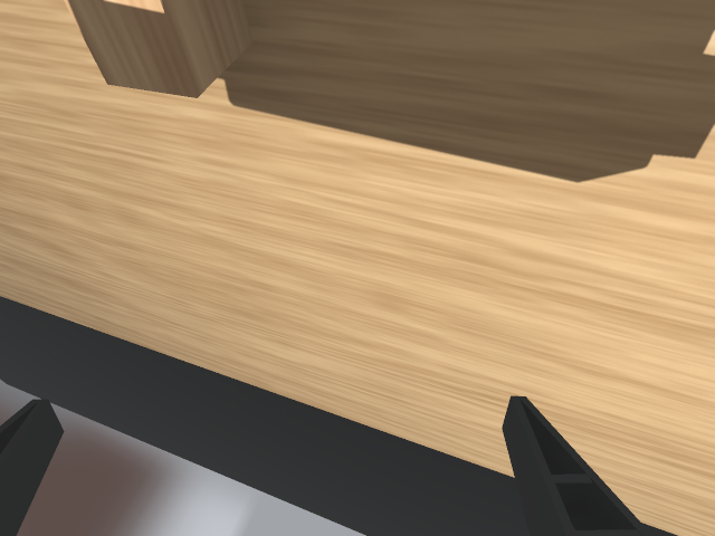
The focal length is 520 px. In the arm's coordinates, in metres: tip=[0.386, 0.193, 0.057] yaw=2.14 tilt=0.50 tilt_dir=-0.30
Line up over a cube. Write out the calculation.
Cube: at (163, 41)
Going straight down, the gripper lands at: (452, 77)
Offset right in the image: about -0.085 m
Offset up in the image: about 0.014 m
Image right, in the arm's axes = (cos(yaw), sin(yaw)) = (cos(2.14), sin(2.14)) = (-0.539, 0.842)
Image up, in the arm's axes = (-sin(yaw), cos(yaw)) = (-0.842, -0.539)
Move = offset right * image right + offset up * image up = -0.085 * (-0.539, 0.842) + 0.014 * (-0.842, -0.539) = (0.034, -0.079) m
New position = tip + move = (0.386, 0.193) + (0.034, -0.079) = (0.420, 0.114) m
Length of the move = sqrt(0.034^2 + (-0.079)^2) = 0.086 m
Lined up to begin with (within 0.02 m)? 0.086 >= 0.02, so no
